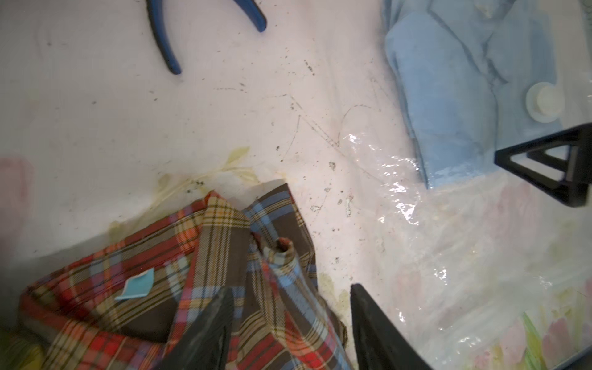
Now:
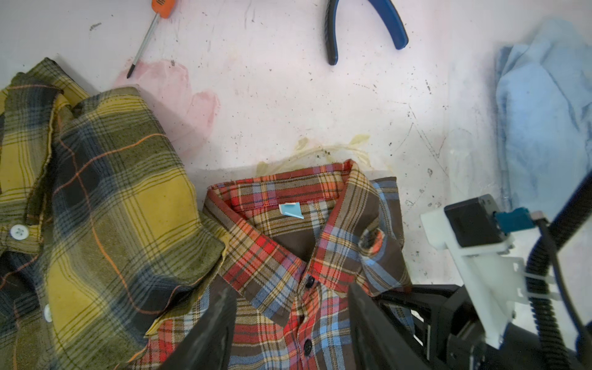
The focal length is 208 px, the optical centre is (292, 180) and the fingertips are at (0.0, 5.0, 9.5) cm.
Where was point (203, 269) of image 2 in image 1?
out of view
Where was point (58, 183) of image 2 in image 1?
out of view
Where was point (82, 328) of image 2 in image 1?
out of view
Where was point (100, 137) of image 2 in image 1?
out of view
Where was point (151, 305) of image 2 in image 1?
out of view
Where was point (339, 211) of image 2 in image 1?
[196, 267]
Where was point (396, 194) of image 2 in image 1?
[288, 206]
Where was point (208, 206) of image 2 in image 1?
[21, 319]
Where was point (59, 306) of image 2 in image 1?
out of view
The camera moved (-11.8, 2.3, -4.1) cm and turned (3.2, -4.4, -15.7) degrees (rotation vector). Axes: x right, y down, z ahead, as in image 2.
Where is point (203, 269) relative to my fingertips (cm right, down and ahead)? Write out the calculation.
Match in image 1: out of view, so can't triangulate
Depth ≈ 17.5 cm
Right of the camera ≈ -7.5 cm
Down from the camera ≈ 7.1 cm
Offset = (right, down, depth) - fingertips = (-7.5, 7.1, 17.5) - (0.0, 5.0, 9.5) = (-7.5, 2.1, 8.0) cm
If I closed now, would that point be between the fingertips? no
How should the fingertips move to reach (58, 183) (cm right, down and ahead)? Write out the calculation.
Match in image 1: out of view, so can't triangulate
Depth ≈ 17.3 cm
Right of the camera = (x - centre x) · depth / focal length = (58 - 292) · 17.3 / 208 = -19.5 cm
Down from the camera = (y - centre y) · depth / focal length = (183 - 180) · 17.3 / 208 = 0.2 cm
Offset = (right, down, depth) - fingertips = (-19.5, 0.2, 17.3) - (0.0, 5.0, 9.5) = (-19.5, -4.8, 7.8) cm
If I closed now, would that point be between the fingertips? no
